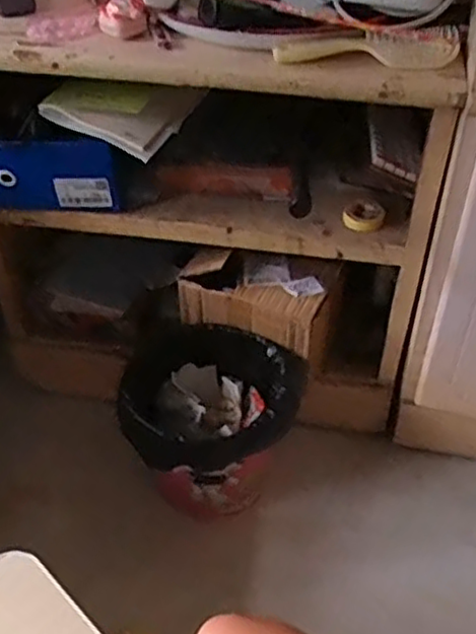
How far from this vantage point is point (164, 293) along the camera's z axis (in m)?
1.277

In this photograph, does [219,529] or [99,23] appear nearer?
[99,23]

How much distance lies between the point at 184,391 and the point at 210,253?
222 millimetres

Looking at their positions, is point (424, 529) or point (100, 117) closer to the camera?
point (100, 117)

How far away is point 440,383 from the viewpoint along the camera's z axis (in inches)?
45.11

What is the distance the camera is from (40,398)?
1.180 metres

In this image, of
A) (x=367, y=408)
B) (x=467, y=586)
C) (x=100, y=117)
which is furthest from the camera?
(x=367, y=408)

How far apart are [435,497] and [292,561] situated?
10.79 inches

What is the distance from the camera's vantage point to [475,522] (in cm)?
118.4

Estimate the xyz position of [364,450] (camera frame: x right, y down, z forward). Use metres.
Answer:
(0.232, 0.245, 1.282)

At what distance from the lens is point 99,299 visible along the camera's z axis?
49.52 inches

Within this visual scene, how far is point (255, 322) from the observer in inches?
43.68

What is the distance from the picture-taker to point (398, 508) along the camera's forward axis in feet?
3.888

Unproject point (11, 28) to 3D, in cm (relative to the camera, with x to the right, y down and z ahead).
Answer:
(-29.0, -37.0, 92.4)

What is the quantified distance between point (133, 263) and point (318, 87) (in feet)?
1.700

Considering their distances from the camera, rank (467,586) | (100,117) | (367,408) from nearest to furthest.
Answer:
1. (100,117)
2. (467,586)
3. (367,408)

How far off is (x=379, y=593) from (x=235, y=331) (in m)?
0.478

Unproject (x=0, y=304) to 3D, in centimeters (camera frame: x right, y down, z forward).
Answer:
(-39.5, -2.0, 119.6)

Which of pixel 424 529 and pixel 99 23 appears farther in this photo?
pixel 424 529

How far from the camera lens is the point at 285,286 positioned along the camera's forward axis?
1110mm

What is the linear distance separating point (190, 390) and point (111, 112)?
43.5 centimetres

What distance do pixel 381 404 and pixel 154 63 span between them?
67.5 cm

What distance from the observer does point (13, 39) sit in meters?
0.906
